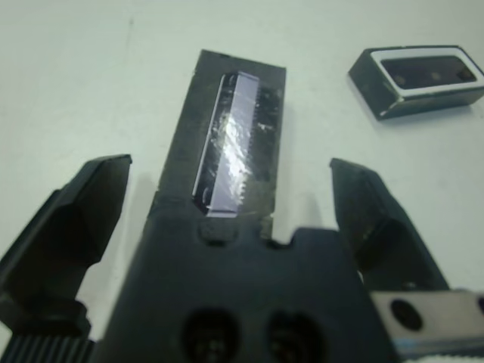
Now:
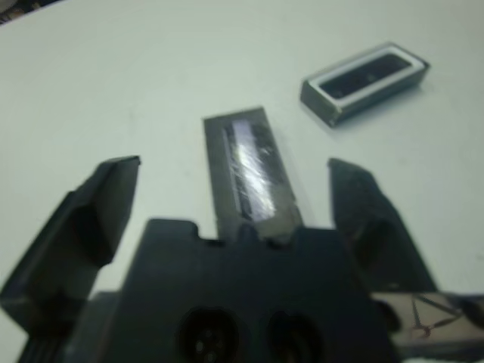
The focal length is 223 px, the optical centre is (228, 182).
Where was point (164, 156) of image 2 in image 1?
[166, 91]
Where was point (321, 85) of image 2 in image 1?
[384, 64]
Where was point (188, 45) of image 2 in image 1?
out of view
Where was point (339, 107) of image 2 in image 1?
[401, 96]
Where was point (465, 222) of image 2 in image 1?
out of view
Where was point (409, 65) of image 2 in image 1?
[474, 78]
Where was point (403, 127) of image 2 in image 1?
[450, 144]
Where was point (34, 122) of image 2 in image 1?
out of view
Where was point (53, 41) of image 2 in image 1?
out of view
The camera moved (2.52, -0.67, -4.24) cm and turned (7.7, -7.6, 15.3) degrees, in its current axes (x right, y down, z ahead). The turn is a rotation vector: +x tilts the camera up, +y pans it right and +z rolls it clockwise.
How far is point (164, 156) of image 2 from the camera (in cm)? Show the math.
Match in image 1: (166, 91)
Lens distortion: small
With the camera's turn undone = (166, 91) rotated by (-7.7, 7.6, -15.3) degrees = (182, 140)
Disparity in x = 182 - 164 = 18 px
Pixels from centre = 182 - 228 = -46 px
Depth = (focal length × move right - pixels from centre × move ahead) / disparity = (223 × 2.52 - (-46) × (-4.24)) / 18 = (561.96 - 195.04) / 18 = 366.92 / 18 = 20.4 cm
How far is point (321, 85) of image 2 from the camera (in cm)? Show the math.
Match in image 1: (384, 64)
Lens distortion: small
With the camera's turn undone = (384, 64) rotated by (-7.7, 7.6, -15.3) degrees = (383, 50)
Disparity in x = 383 - 321 = 62 px
Pixels from centre = 383 - 228 = 155 px
Depth = (focal length × move right - pixels from centre × move ahead) / disparity = (223 × 2.52 - 155 × (-4.24)) / 62 = (561.96 - (-657.2)) / 62 = 1219.16 / 62 = 19.7 cm
